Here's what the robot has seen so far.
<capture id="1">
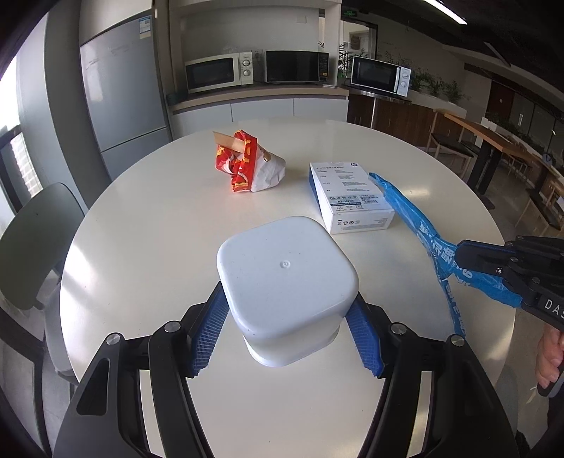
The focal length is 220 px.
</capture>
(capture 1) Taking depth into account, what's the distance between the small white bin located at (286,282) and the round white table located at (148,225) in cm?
26 cm
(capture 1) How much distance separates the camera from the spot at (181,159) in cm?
41 cm
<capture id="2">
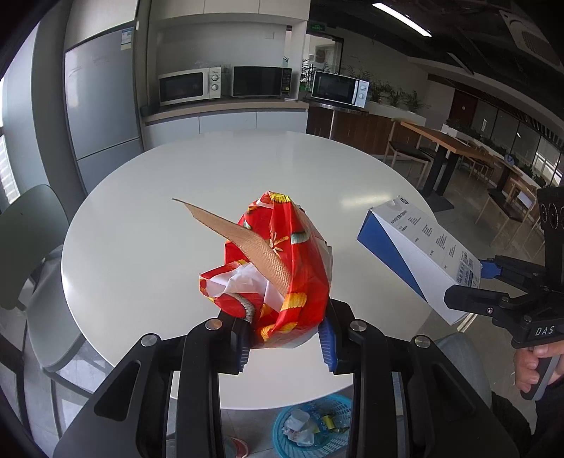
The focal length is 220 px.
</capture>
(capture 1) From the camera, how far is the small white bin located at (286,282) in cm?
8 cm
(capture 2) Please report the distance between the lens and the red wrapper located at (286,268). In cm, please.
8 cm
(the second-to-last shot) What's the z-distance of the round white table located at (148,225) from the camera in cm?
26 cm
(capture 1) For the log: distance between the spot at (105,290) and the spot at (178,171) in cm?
26 cm
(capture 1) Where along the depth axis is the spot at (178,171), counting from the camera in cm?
37 cm
